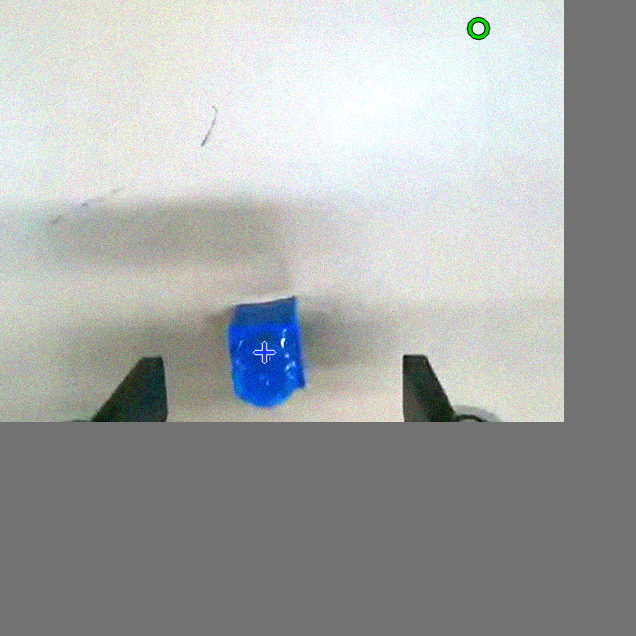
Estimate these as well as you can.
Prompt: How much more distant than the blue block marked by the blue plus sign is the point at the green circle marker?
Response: About 3.0 centimetres further away.

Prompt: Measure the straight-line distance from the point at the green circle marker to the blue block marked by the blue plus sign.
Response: That's roughly 18.1 centimetres.

